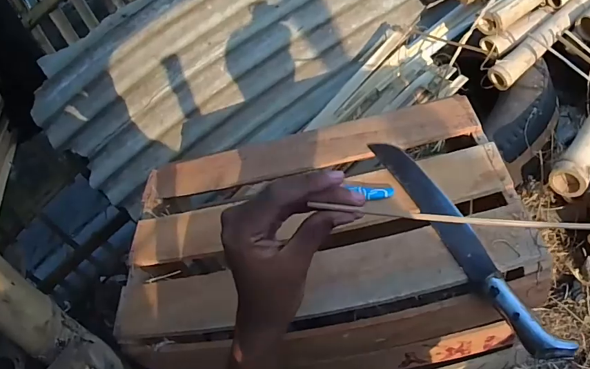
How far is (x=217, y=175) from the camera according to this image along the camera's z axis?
69.6 cm

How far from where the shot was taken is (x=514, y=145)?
2.545ft

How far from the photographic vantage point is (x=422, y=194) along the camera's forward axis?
53.1cm

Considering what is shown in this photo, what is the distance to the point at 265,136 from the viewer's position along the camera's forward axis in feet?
3.905

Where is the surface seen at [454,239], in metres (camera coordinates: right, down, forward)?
(0.183, 0.068, 0.468)

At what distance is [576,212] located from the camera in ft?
2.418

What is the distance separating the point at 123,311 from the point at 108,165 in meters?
0.594

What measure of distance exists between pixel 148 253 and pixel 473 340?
49.8cm

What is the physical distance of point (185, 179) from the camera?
28.48 inches

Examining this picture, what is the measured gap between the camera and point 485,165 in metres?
0.525

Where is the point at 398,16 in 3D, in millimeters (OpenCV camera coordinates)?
(291, -495, 1155)

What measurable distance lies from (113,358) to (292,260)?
1.151ft

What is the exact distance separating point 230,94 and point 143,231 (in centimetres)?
55.6

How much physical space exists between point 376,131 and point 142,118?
0.669 m

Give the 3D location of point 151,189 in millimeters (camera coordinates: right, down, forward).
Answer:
(-262, 16, 737)

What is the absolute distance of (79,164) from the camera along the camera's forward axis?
1225 millimetres

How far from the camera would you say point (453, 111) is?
61.5 centimetres
